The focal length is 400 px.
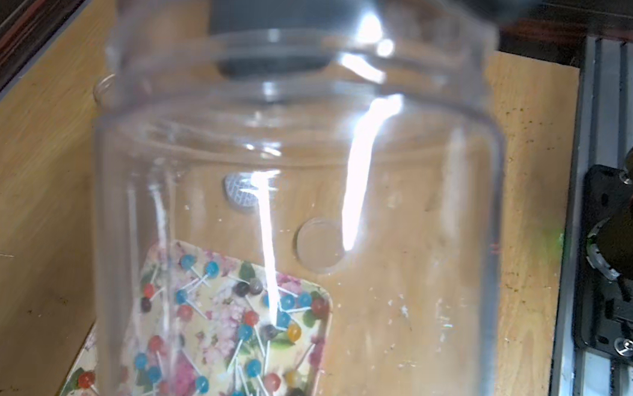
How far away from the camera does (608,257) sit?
15.38 inches

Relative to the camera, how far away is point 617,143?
1.635 feet

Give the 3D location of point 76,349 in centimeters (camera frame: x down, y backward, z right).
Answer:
(13.3, -34.9, -22.6)

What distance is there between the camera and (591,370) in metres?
0.36

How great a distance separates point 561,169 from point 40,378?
573mm

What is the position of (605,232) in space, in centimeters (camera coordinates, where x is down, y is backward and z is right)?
(3.3, -39.4, 26.2)

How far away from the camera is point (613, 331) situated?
370mm

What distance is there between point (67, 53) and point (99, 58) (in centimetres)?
5.2

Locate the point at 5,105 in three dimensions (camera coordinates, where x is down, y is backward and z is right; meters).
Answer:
(-0.114, -0.517, -0.411)

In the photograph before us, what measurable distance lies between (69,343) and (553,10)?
0.67 meters

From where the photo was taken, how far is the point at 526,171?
47.9 cm

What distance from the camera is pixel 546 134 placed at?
51.2cm

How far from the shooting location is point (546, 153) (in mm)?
495

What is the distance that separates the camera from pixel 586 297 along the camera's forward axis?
387 mm

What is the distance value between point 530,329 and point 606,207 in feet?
0.51

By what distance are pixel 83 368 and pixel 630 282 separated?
0.50 meters

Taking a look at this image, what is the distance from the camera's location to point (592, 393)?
0.35 m
